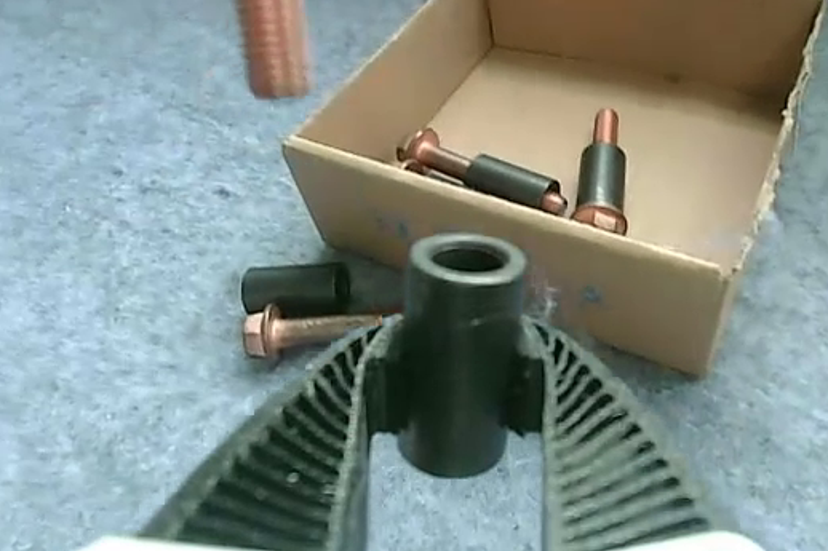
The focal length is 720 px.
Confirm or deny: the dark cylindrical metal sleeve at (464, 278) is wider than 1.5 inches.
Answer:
No.
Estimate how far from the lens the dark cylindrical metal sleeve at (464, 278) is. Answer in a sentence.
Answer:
By my estimate, the dark cylindrical metal sleeve at (464, 278) is 4.2 inches from the camera.
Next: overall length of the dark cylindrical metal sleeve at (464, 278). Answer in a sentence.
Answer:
In real life, the dark cylindrical metal sleeve at (464, 278) is about 1.5 inches long.
